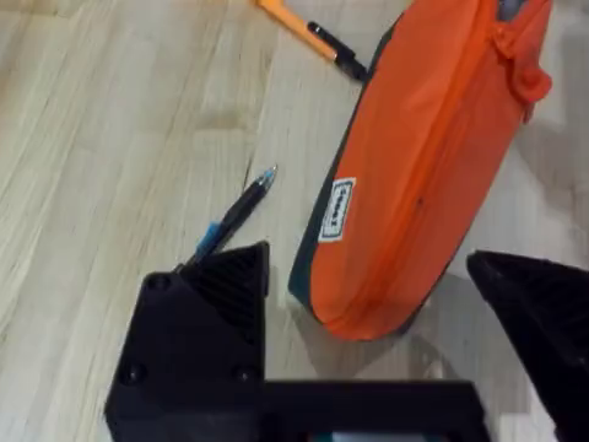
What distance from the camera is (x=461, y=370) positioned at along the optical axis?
26.4 centimetres

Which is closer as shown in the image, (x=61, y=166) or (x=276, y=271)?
(x=276, y=271)

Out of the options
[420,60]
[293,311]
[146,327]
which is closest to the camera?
[146,327]

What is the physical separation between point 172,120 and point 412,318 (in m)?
0.217

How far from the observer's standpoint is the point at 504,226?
28.9 cm

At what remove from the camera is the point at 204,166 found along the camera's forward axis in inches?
12.40

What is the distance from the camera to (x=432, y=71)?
0.228 metres

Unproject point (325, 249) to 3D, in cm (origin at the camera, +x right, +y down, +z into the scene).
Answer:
(1.7, 1.6, 24.6)

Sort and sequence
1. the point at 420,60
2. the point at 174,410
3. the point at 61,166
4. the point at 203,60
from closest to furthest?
the point at 174,410 → the point at 420,60 → the point at 61,166 → the point at 203,60

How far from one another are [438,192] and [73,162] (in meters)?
0.257

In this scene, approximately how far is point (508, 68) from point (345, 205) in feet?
0.347

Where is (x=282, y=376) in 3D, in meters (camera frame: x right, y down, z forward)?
(-0.007, 0.093, 0.268)

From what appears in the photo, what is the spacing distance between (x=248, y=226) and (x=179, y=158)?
0.073m

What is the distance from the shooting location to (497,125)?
0.240 m

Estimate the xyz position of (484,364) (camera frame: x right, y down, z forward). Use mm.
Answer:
(109, 83, 264)

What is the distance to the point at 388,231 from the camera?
20.2 centimetres

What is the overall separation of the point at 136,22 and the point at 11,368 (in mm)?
275

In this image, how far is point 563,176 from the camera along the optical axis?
29.8cm

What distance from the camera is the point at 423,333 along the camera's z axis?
0.891ft

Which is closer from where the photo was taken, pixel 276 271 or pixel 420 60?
pixel 420 60

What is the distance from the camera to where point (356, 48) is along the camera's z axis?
1.109 feet

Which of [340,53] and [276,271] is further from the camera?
[340,53]
